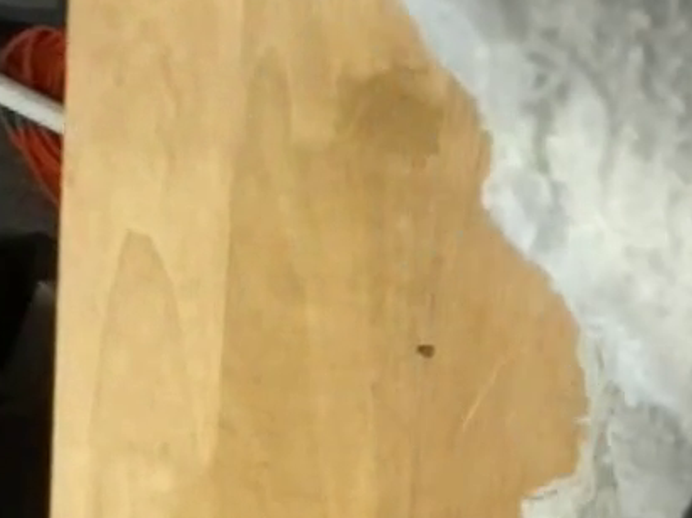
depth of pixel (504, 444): 415 millimeters
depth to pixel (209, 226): 457 millimeters
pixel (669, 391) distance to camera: 146 millimeters
